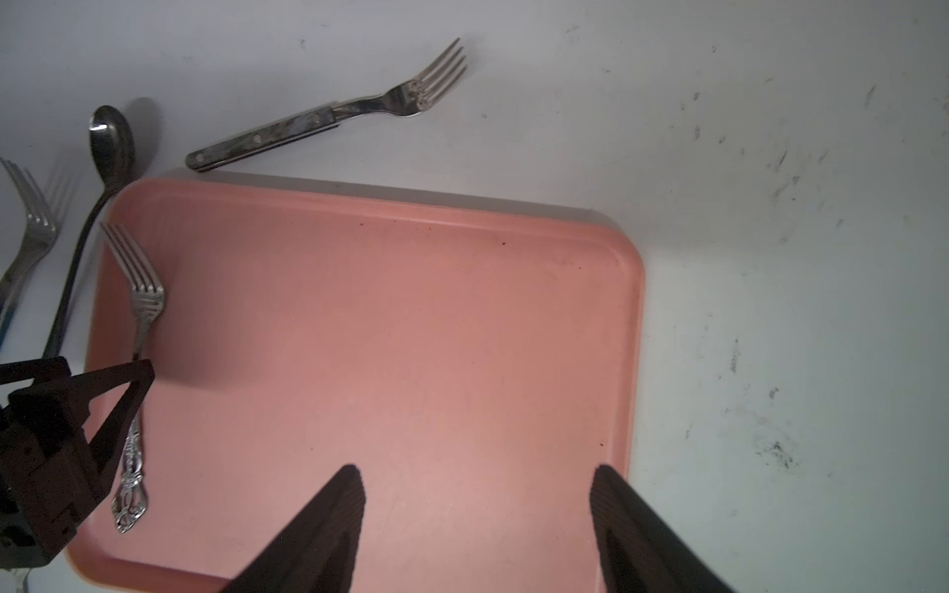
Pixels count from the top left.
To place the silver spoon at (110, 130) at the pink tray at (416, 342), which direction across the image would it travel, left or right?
right
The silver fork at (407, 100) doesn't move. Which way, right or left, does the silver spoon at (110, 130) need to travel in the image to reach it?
right
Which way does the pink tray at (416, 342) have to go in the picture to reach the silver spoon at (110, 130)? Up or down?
up
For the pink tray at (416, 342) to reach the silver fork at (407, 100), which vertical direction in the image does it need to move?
up
